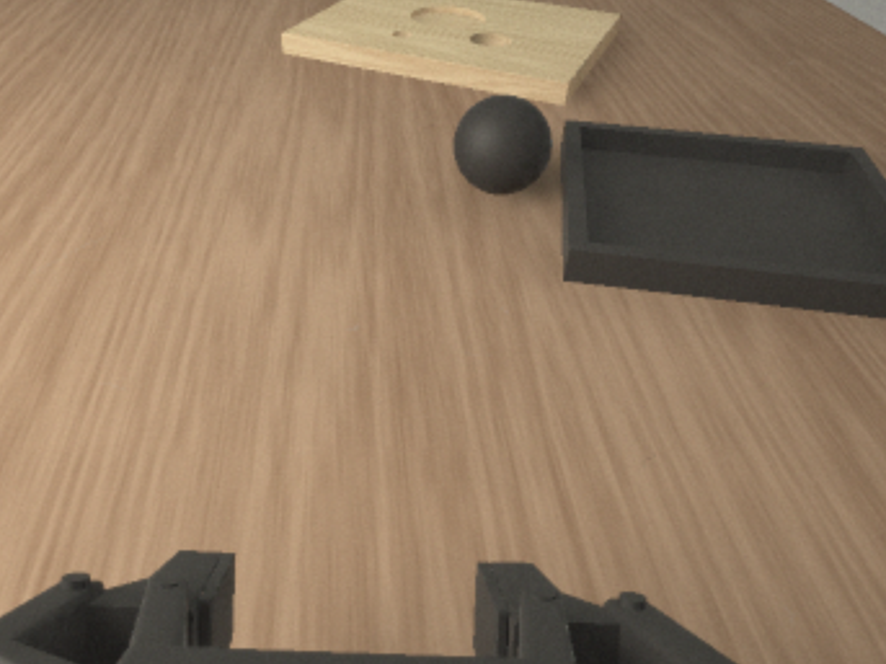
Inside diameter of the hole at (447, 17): 0.05 m
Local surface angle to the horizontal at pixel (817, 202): 0 deg
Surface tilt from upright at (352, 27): 90 deg
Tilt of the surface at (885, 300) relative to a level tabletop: 89 deg
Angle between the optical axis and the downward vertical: 53 deg
